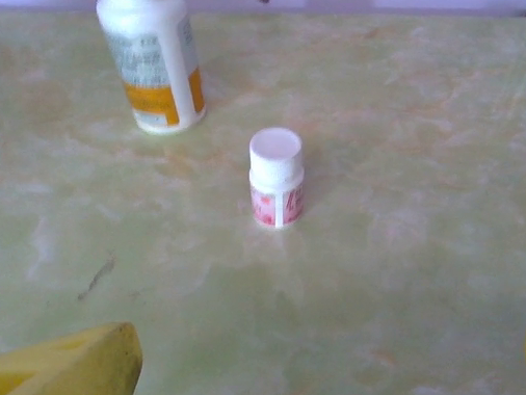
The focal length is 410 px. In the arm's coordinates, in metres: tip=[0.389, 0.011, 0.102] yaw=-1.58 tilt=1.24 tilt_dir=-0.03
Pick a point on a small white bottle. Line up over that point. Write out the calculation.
Small white bottle: pixel (274, 178)
Spot straight below the gripper: below the picture
Offset right in the picture ~ -0.024 m
Offset up in the picture ~ 0.105 m
Picture right, in the arm's axes = (cos(yaw), sin(yaw)) = (cos(-1.58), sin(-1.58)) = (-0.009, -1.000)
Picture up, in the arm's axes = (-sin(yaw), cos(yaw)) = (1.000, -0.009)
Move = offset right * picture right + offset up * picture up = -0.024 * (-0.009, -1.000) + 0.105 * (1.000, -0.009) = (0.105, 0.023) m
Target = tip + move = (0.389, 0.011) + (0.105, 0.023) = (0.494, 0.034) m
Length of the move = sqrt(0.105**2 + 0.023**2) = 0.107 m
Lined up to begin with (within 0.02 m)? 0.107 >= 0.02, so no
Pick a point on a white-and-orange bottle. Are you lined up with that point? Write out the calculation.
White-and-orange bottle: pixel (150, 37)
Spot straight below the gripper: below the picture
Offset right in the picture ~ -0.099 m
Offset up in the picture ~ 0.180 m
Picture right, in the arm's axes = (cos(yaw), sin(yaw)) = (cos(-1.58), sin(-1.58)) = (-0.009, -1.000)
Picture up, in the arm's axes = (-sin(yaw), cos(yaw)) = (1.000, -0.009)
Move = offset right * picture right + offset up * picture up = -0.099 * (-0.009, -1.000) + 0.180 * (1.000, -0.009) = (0.181, 0.097) m
Target = tip + move = (0.389, 0.011) + (0.181, 0.097) = (0.570, 0.108) m
Length of the move = sqrt(0.181**2 + 0.097**2) = 0.205 m
Lined up (within 0.02 m)? 0.205 >= 0.02, so no
